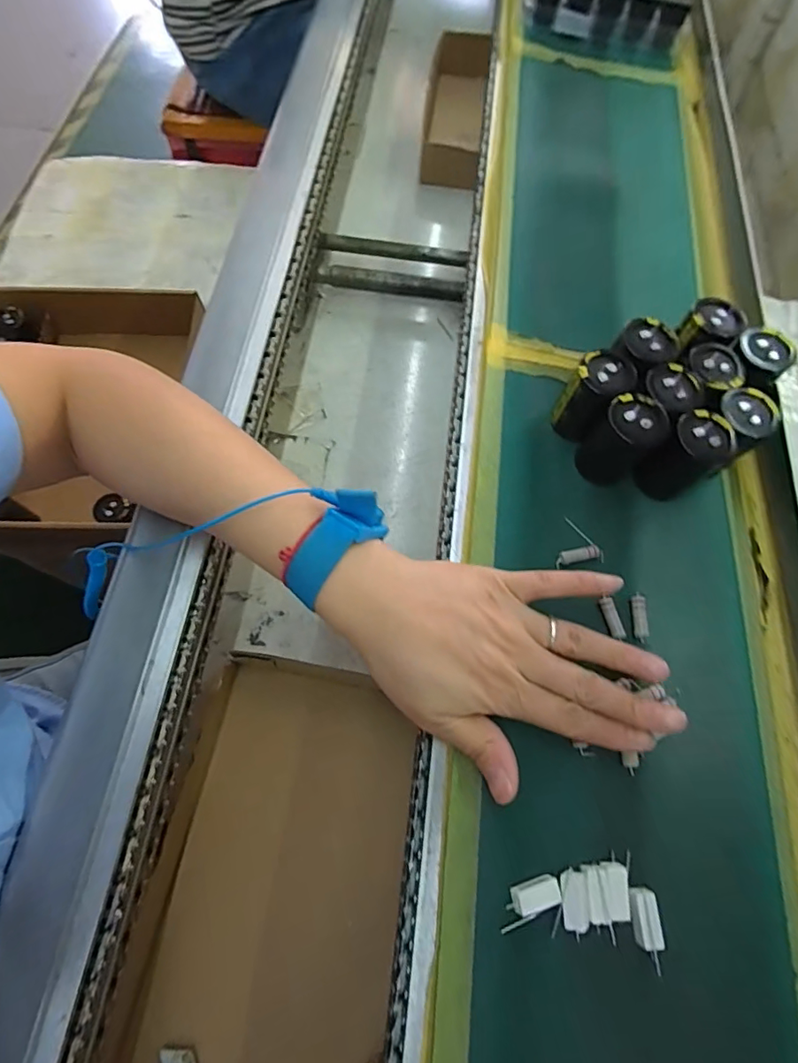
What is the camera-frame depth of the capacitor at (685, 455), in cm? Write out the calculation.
Edges: (723, 418), (653, 500)
True size across the view ≈ 6.6 cm
Size in pixels = √((723 − 653)² + (500 − 418)²) = 108 px
Focal length ≈ 510 px
Depth = focal length × true size ÷ size in pixels = 510 × 6.6 ÷ 108 = 31.2 cm
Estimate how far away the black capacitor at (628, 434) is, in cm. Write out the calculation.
Edges: (655, 402), (585, 480)
True size across the view ≈ 6.5 cm
Size in pixels = √((655 − 585)² + (480 − 402)²) = 105 px
Depth = focal length × true size ÷ size in pixels = 510 × 6.5 ÷ 105 = 31.6 cm
